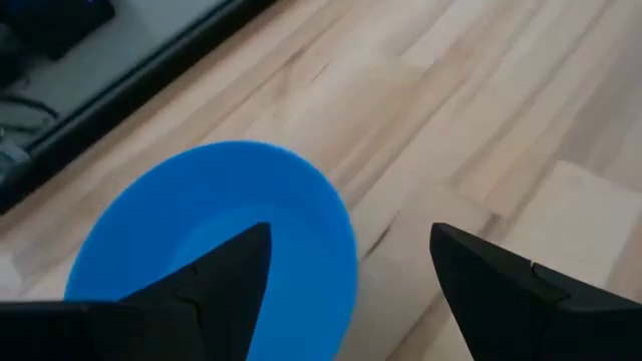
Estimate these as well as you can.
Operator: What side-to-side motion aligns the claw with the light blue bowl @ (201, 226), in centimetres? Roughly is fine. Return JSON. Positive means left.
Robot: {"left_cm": 8}
